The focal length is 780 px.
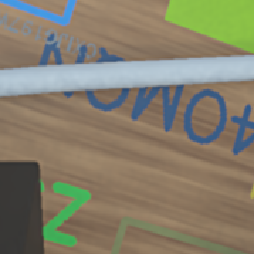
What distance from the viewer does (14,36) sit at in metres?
0.162

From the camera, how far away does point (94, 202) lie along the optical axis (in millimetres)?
167

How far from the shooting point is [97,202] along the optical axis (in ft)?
0.549

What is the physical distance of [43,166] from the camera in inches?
6.47
